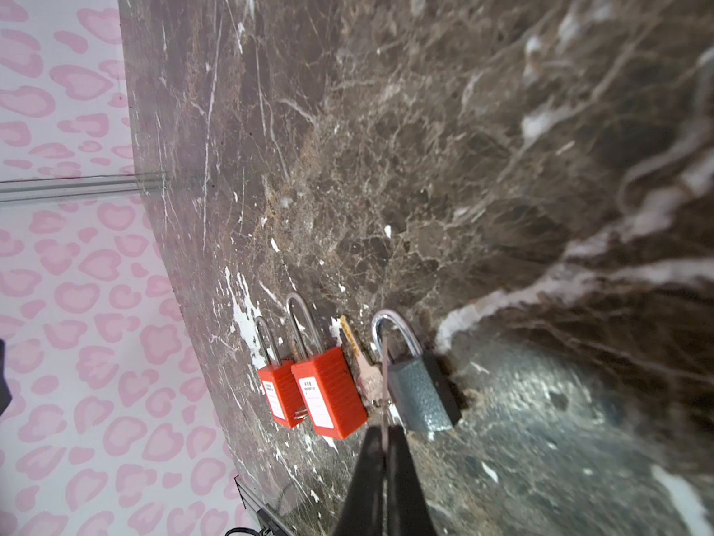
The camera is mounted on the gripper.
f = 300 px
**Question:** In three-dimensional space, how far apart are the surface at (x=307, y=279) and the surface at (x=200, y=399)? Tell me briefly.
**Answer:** Looks like 0.735 metres.

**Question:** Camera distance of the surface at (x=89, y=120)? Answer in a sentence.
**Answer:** It's about 0.627 metres away.

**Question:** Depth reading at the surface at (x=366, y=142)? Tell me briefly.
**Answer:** Approximately 0.127 metres.

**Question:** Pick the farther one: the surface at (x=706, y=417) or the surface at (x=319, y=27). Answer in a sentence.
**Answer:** The farther one is the surface at (x=319, y=27).

